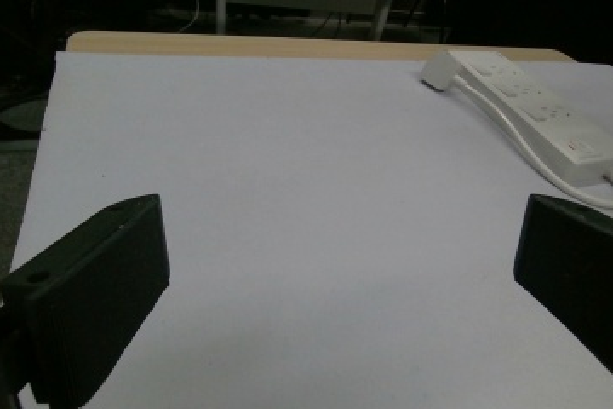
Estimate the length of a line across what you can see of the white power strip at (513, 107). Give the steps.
Real size ≈ 21.0 cm
Edge pixels: (440, 53), (605, 177)
Size in pixels = √((605 - 440)² + (177 - 53)²) = 206 px
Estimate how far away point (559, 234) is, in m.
0.085
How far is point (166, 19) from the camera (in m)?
1.671
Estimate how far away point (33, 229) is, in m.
0.205
